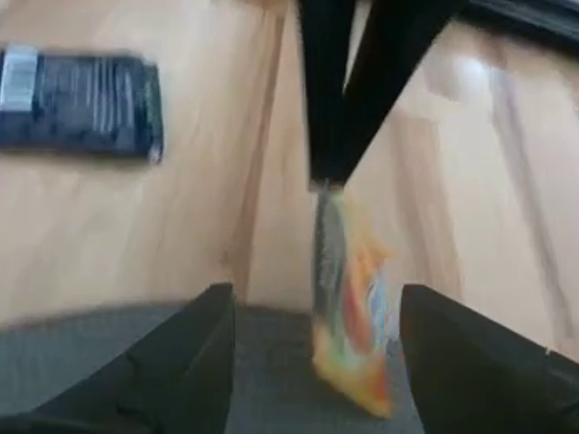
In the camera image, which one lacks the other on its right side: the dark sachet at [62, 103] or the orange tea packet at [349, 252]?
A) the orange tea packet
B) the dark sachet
A
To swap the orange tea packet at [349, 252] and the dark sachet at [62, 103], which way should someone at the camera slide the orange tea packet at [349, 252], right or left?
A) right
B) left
B
